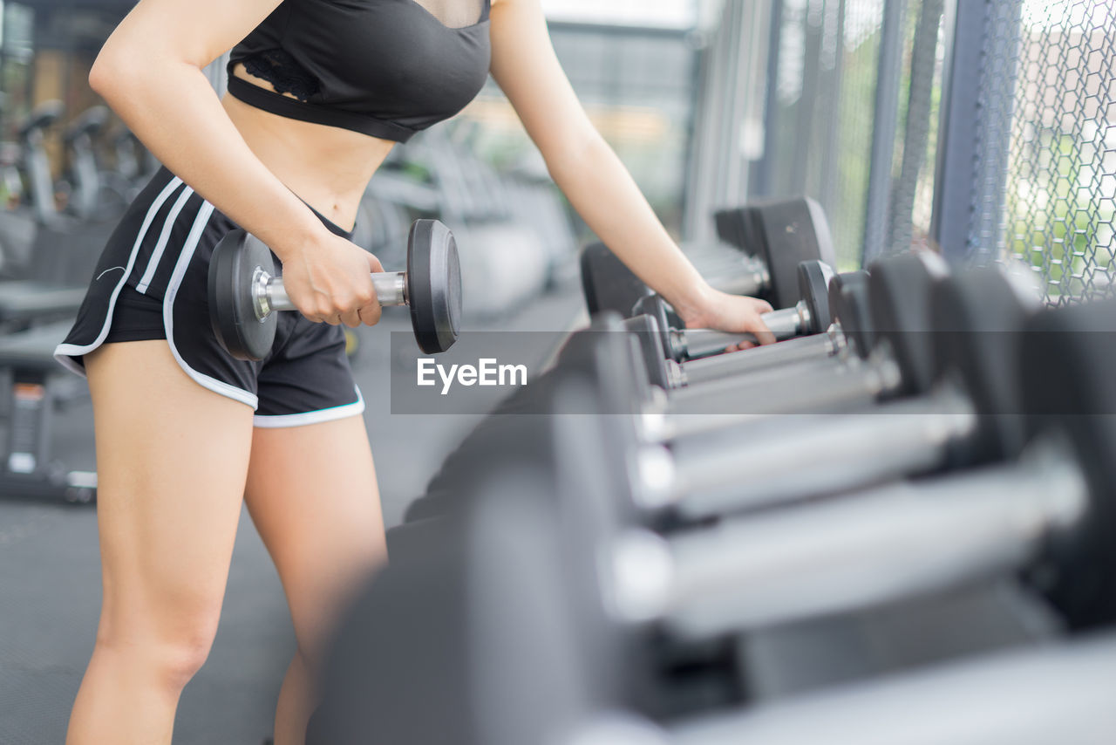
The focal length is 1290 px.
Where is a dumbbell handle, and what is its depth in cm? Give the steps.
Position in the image: (869, 545)
Edge pixels: (662, 598), (1087, 491)
Span in the image = sqrt((1087 - 662)^2 + (598 - 491)^2) = 438 px
Physical span: about 13.0 cm
Depth = focal length * physical span / span in the image = 1290 * 13.0 / 438 = 38.3 cm
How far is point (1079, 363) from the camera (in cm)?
35.2
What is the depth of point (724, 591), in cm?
38.0
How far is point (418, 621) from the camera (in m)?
0.332
